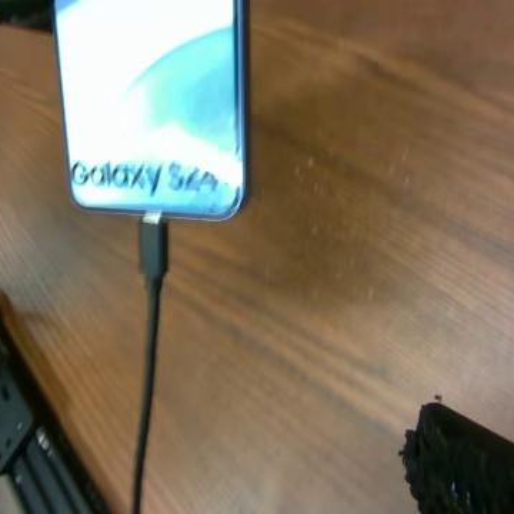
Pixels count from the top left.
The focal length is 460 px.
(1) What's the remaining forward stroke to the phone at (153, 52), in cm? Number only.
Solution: 8.6
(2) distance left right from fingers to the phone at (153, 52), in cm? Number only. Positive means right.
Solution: -1.2
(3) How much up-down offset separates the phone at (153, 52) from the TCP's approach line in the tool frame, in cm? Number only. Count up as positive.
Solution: +6.9
